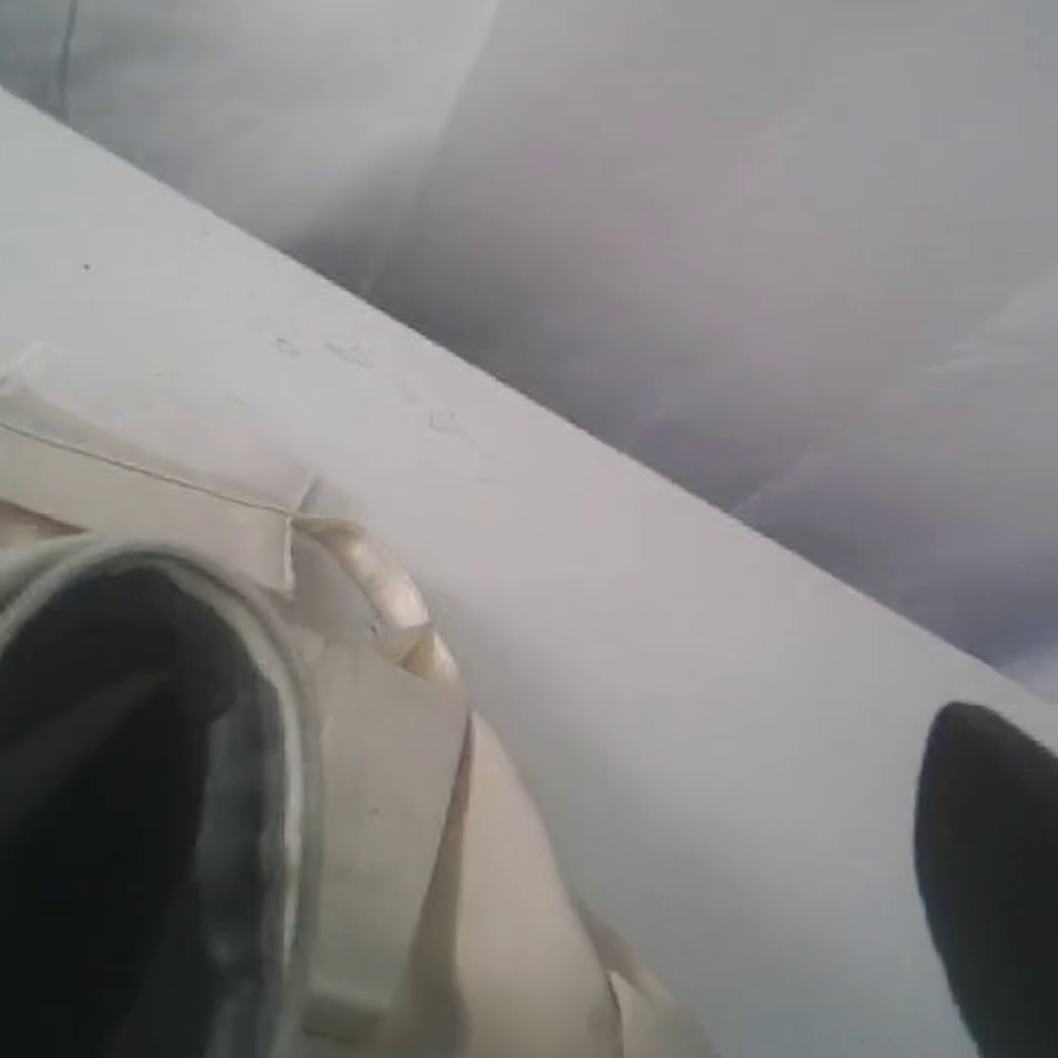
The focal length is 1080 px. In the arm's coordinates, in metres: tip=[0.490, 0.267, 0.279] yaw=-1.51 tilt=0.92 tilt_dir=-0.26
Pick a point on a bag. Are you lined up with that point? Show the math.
Bag: at (181, 816)
Spot straight below the gripper: (262, 936)
Gap right in the picture ≈ -0.037 m
Gap up in the picture ≈ -0.006 m (as if seen from straight overhead; perspective puts the point's pixel above the landing spot)
Picture right, in the arm's axes = (cos(yaw), sin(yaw)) = (cos(-1.51), sin(-1.51)) = (0.061, -0.998)
Picture up, in the arm's axes = (-sin(yaw), cos(yaw)) = (0.998, 0.061)
Move = gap right × picture right + gap up × picture up = -0.037 × (0.061, -0.998) + (-0.006) × (0.998, 0.061) = (-0.008, 0.037) m
Target = tip + move = (0.490, 0.267) + (-0.008, 0.037) = (0.482, 0.304) m
Length of the move = √((-0.008)² + 0.037²) = 0.038 m
Lined up (within 0.02 m)? 0.038 ≥ 0.02, so no
